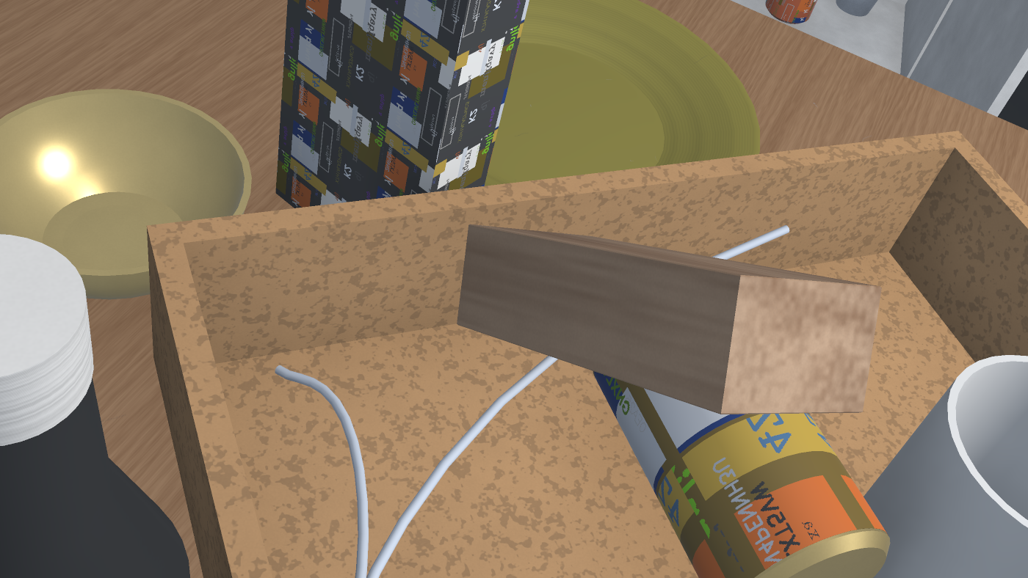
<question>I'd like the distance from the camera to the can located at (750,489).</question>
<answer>About 15.2 inches.</answer>
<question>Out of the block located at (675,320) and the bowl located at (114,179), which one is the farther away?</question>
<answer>The bowl.</answer>
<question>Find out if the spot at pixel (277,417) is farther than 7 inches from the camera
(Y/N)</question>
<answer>Y.</answer>
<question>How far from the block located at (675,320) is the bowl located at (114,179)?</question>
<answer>About 11.8 inches.</answer>
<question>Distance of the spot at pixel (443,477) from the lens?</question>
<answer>About 17.3 inches.</answer>
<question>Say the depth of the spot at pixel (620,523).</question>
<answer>About 17.3 inches.</answer>
